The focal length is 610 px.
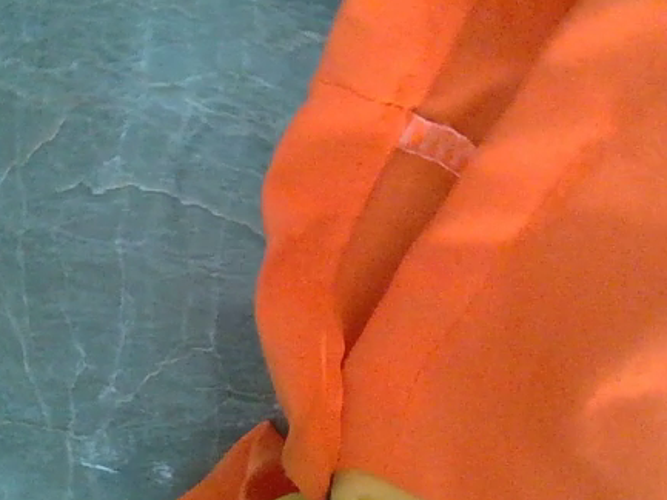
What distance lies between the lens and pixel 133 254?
122 millimetres

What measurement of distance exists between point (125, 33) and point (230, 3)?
21 millimetres

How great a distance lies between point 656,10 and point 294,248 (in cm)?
7.8

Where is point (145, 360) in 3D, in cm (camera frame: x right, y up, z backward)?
(-3.9, -2.3, -12.4)

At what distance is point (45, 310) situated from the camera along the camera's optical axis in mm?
123

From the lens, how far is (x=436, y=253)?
4.57 inches

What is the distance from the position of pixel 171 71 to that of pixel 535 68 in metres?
0.069

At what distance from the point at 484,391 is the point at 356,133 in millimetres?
57

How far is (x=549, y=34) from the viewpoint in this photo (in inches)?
4.55

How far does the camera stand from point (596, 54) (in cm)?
11.2

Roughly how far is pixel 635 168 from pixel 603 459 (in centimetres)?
5.8

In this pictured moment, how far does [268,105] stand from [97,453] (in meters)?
0.081

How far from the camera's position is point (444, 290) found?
0.118 meters

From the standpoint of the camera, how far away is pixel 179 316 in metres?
0.123

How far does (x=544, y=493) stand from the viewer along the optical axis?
12.2 cm

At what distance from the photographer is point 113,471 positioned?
0.126 meters

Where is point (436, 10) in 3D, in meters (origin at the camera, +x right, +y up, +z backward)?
(0.018, 0.043, -0.112)

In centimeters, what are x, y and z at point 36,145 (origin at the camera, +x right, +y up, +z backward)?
(-5.9, 2.1, -12.0)
